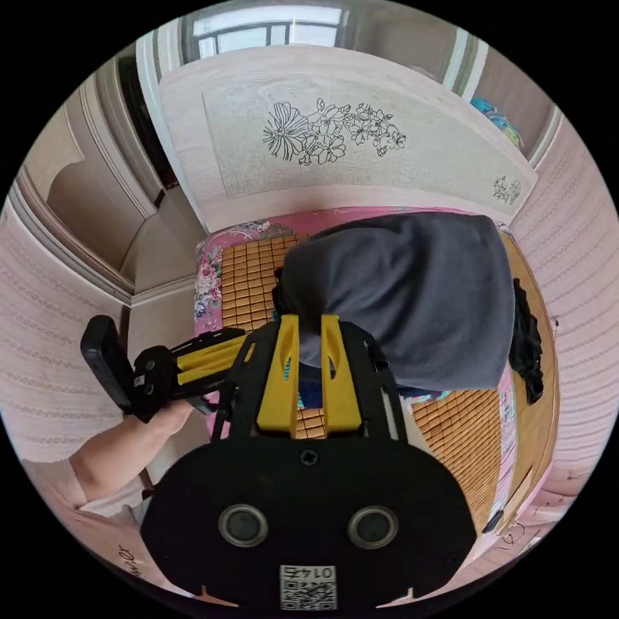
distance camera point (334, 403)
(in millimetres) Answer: Its depth is about 65 millimetres.
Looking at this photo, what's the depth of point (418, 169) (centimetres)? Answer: 43.9 centimetres.
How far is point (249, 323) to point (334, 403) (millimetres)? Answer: About 391 millimetres apart.
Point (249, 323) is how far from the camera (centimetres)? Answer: Close to 42.4 centimetres.
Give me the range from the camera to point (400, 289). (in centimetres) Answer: Maybe 15.3 centimetres.
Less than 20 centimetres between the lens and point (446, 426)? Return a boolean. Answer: false
